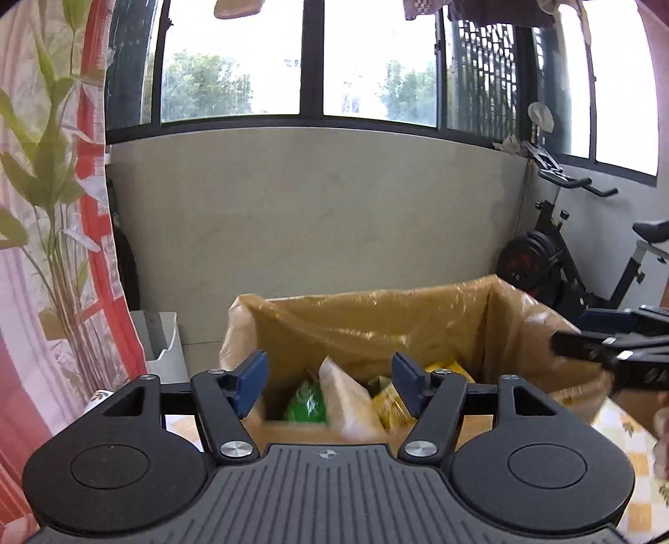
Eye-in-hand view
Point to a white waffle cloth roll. not found
